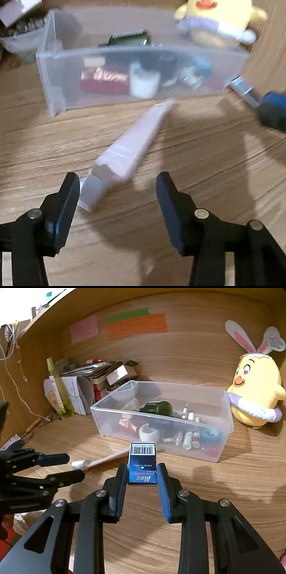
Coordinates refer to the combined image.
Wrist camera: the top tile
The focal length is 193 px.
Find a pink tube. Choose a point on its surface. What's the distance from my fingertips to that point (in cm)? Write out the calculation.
Where the fingertips would meet: pixel (118, 178), depth: about 13.1 cm
Pink tube: pixel (134, 142), depth: about 17.6 cm
Forward = object depth - fingertip depth = 17.6 - 13.1 = 4.5 cm
Right of the fingertips: about 1.5 cm
Down from the fingertips: about -2.3 cm
Distance = sqrt(forward^2 + right^2 + down^2) = sqrt(4.5^2 + 1.5^2 + (-2.3)^2) = 5.3 cm
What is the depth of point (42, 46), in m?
0.158
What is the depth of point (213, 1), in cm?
27.2
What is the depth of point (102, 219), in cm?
13.9
